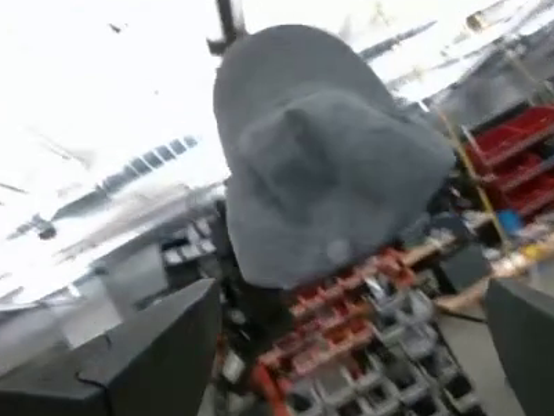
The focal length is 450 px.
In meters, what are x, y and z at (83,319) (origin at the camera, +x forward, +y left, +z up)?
(5.277, 2.238, -1.303)

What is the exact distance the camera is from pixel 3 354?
498.2 centimetres

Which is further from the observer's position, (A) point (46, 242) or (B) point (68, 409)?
(A) point (46, 242)

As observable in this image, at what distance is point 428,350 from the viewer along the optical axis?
7.045ft

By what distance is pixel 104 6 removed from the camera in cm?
309.0

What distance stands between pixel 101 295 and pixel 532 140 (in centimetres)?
534.6

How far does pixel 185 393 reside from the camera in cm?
8.5

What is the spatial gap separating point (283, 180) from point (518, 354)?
23.4 cm

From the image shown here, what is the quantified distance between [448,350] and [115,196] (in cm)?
380.2

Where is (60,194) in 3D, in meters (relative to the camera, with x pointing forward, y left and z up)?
(4.561, 2.146, 0.134)

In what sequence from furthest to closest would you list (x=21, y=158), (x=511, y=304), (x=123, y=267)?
(x=123, y=267)
(x=21, y=158)
(x=511, y=304)

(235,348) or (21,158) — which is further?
(21,158)

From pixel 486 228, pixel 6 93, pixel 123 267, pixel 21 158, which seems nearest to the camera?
pixel 6 93

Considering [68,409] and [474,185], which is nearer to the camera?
[68,409]

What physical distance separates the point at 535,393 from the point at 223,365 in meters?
0.559

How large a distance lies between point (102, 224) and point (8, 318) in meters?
1.520

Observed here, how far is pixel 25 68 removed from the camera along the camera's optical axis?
3232 millimetres

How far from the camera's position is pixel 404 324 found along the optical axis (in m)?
2.154

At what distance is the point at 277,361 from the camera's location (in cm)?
232.6

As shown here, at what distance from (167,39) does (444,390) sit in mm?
3180

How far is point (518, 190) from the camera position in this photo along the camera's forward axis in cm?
498.8

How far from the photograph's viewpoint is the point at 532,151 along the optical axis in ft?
16.586

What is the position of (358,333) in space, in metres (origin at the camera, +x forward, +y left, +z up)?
(2.221, -0.416, -0.639)
